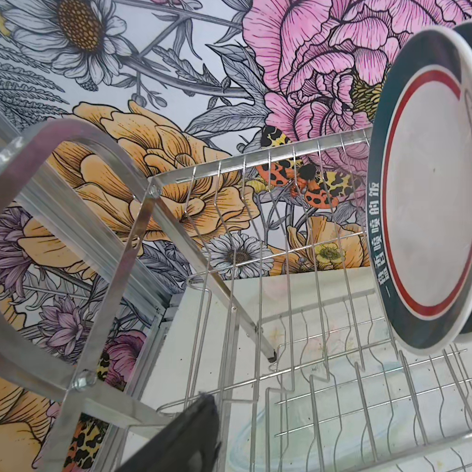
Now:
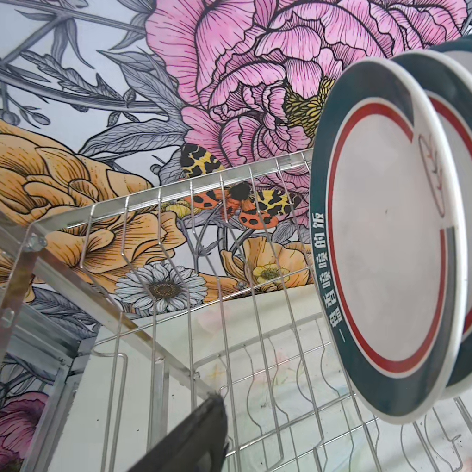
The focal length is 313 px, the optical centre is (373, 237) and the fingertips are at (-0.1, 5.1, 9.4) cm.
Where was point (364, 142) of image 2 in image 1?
[420, 109]
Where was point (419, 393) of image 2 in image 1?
[444, 328]
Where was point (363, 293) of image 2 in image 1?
[409, 252]
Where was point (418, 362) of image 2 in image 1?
[447, 305]
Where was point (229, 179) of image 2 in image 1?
[300, 151]
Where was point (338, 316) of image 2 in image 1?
[385, 275]
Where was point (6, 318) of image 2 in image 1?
[131, 254]
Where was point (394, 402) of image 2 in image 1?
[423, 339]
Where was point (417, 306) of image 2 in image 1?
[453, 258]
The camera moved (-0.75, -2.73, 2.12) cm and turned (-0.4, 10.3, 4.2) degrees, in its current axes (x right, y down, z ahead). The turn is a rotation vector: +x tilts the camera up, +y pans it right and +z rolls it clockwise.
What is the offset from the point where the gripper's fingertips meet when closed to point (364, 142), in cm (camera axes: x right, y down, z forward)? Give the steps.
In image 1: (420, 109)
Lens distortion: small, but non-square pixels can throw off triangulation
Estimated depth ≈ 18.5 cm
Right of the camera ≈ -0.5 cm
Down from the camera ≈ -5.2 cm
Offset = (right, down, depth) − fingertips = (-0.5, -5.2, 18.5) − (-0.1, 5.1, 9.4) = (-0.4, -10.3, 9.1) cm
Would closing now pinch that exact spot? no
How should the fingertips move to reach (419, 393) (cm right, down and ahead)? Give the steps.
In image 1: (444, 328)
Lens distortion: small
Corrected for the turn = (444, 328) rotated by (0.4, -10.3, -4.2) degrees = (393, 320)
Shift in y = 320 − 393 = -73 px
Pixels from centre = 320 − 237 = 83 px
Depth = (focal length × move down − pixels from centre × move ahead) ÷ shift = (313 × (-2.73) − 83 × 2.12) ÷ (-73) = (-854.49 − 175.96) ÷ (-73) = -1030.45 ÷ (-73) = 14.1 cm
Right of the camera ≈ 2.1 cm
Down from the camera ≈ 6.6 cm
Offset = (right, down, depth) − fingertips = (2.1, 6.6, 14.1) − (-0.1, 5.1, 9.4) = (2.2, 1.5, 4.7) cm
Would closing now pinch that exact spot? no
